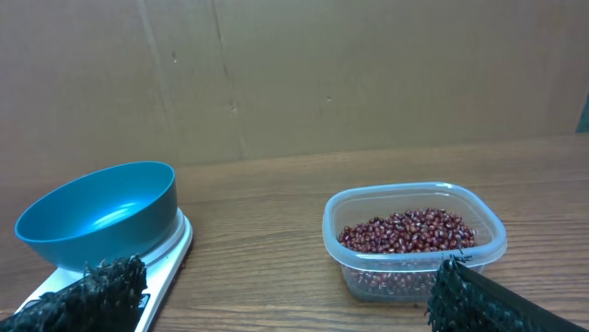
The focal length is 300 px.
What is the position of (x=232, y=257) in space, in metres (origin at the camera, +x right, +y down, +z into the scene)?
(-0.075, 0.117, 0.377)

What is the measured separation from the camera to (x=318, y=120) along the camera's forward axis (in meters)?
0.60

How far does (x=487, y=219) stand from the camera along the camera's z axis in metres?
0.28

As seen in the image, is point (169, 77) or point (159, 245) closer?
point (159, 245)

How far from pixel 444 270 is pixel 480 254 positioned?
185mm

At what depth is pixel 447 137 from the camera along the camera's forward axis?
598mm

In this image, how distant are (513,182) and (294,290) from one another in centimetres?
37.0

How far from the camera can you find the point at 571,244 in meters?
0.33

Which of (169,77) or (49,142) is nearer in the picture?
(169,77)

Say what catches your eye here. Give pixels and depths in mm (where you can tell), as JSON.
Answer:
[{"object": "blue bowl", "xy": [97, 217], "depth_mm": 408}, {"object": "white scale", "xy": [170, 249], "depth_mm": 364}, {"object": "brown cardboard wall", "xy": [322, 74], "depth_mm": 567}, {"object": "clear plastic tub", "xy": [333, 221]}]

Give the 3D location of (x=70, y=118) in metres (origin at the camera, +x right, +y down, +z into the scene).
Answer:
(-0.482, -0.100, 0.644)

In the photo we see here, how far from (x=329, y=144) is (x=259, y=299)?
377mm

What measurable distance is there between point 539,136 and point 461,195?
411 millimetres

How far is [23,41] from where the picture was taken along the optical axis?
1.909 feet

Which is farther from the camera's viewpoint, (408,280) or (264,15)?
(264,15)

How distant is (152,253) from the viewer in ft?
1.13

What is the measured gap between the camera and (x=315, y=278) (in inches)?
12.95

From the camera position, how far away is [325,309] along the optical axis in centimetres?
29.2
